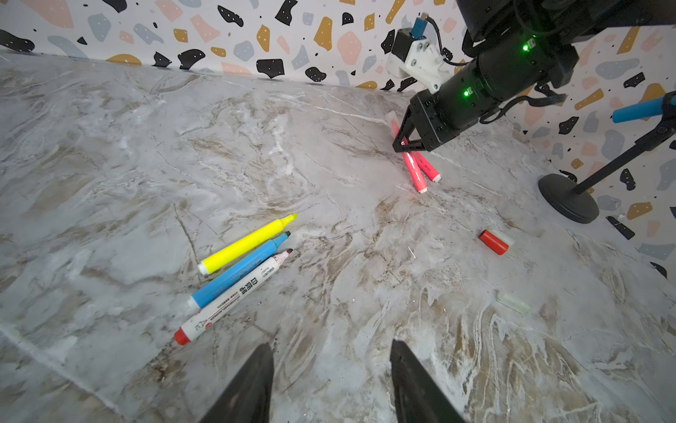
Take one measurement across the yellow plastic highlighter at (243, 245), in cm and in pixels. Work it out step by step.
True size ≈ 12.1 cm
Edge pixels: (200, 271), (296, 214)
Apparent size = √((296 − 200)² + (271 − 214)²) = 112 px
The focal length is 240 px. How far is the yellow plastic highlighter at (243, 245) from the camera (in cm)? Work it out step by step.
Depth = focal length × true size / apparent size = 240 × 12.1 / 112 = 25.9 cm
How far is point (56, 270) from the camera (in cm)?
22.0
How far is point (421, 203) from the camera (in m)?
0.39
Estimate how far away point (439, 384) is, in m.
0.24
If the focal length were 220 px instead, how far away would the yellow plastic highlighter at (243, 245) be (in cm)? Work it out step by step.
Depth = focal length × true size / apparent size = 220 × 12.1 / 112 = 23.8 cm
